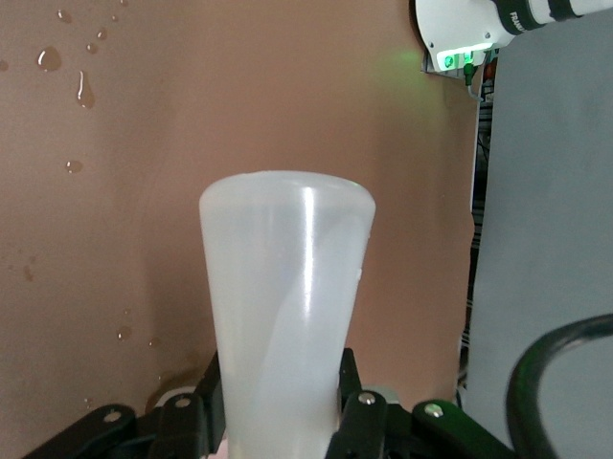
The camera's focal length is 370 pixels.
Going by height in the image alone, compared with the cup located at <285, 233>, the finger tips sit lower.
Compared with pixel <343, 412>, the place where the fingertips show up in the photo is higher.
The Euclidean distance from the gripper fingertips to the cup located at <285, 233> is 6.9 centimetres.
